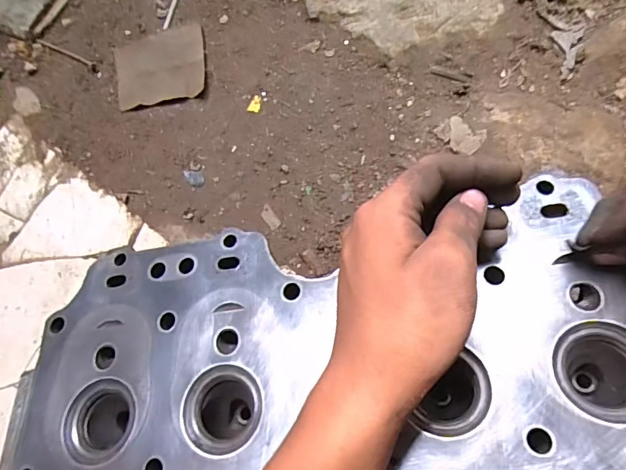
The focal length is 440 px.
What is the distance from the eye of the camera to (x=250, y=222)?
0.418 meters

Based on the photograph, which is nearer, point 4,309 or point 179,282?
point 179,282

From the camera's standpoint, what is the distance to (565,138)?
378mm

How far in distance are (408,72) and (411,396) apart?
315 mm

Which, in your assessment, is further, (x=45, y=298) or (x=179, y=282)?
(x=45, y=298)

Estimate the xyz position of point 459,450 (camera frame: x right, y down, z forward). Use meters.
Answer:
(0.075, 0.110, 0.225)

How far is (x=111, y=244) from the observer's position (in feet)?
1.395

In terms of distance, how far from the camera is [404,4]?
405 millimetres

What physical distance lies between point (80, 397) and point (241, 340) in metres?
0.114

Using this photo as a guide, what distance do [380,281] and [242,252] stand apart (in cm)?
14.0

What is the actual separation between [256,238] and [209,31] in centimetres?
25.6

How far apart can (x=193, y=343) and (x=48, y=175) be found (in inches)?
11.22

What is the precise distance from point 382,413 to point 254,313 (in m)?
0.122

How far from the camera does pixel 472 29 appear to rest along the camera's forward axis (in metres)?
0.401

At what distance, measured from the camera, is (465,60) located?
1.319ft

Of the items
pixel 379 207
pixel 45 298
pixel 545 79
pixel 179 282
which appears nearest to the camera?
pixel 379 207

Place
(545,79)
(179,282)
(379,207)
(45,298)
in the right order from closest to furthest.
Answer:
1. (379,207)
2. (179,282)
3. (545,79)
4. (45,298)

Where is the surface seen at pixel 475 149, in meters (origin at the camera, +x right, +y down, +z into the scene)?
(0.142, -0.075, 0.386)

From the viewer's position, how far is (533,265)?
0.844 ft

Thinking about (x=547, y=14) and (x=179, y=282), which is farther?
(x=547, y=14)

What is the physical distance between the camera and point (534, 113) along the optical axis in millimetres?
384

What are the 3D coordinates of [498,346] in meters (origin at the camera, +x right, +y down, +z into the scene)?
(0.102, 0.062, 0.242)

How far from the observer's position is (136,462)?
0.258 m
